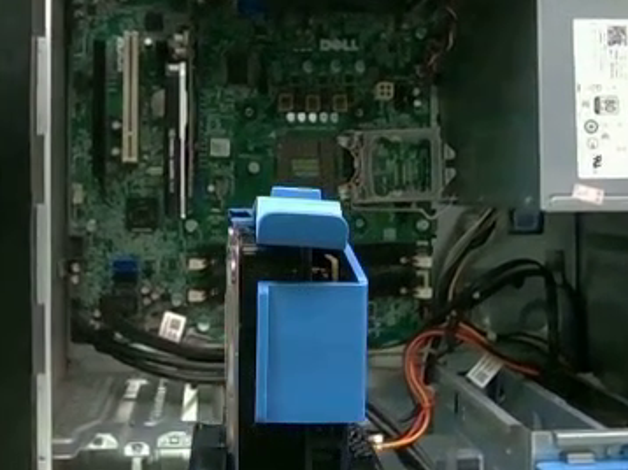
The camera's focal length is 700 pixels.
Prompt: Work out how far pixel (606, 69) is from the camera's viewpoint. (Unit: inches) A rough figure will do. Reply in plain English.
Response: Relative to the camera, pixel (606, 69) sits at a depth of 14 in.

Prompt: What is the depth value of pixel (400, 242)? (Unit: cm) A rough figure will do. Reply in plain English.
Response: Looking through the camera, pixel (400, 242) is about 48 cm away.

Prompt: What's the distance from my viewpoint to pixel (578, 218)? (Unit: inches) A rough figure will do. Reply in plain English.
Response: Relative to the camera, pixel (578, 218) sits at a depth of 20 in.

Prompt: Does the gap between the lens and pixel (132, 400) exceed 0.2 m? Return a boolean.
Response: true

